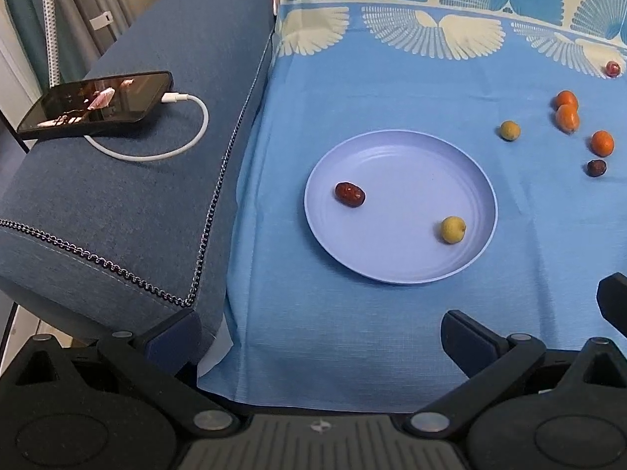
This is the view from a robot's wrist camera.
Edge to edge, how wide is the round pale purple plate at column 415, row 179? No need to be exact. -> ~20 cm
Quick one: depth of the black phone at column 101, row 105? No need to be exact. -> ~27 cm
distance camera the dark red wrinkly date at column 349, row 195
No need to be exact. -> ~38 cm
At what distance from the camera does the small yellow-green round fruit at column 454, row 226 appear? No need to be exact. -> ~35 cm
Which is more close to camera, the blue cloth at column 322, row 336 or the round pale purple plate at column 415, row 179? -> the blue cloth
